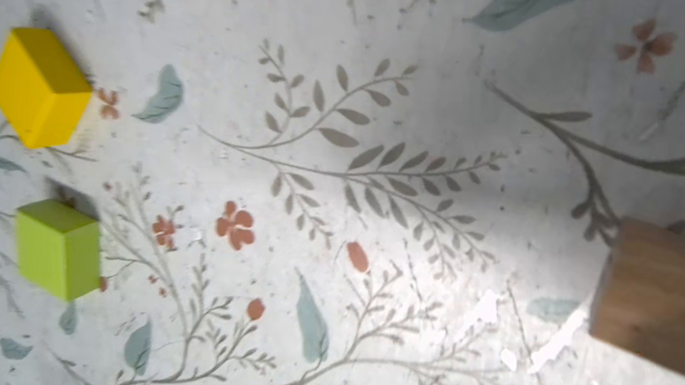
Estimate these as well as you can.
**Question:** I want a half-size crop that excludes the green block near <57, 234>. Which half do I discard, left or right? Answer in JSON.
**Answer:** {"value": "left"}

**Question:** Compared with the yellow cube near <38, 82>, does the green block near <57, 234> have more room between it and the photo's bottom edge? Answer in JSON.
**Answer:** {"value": "no"}

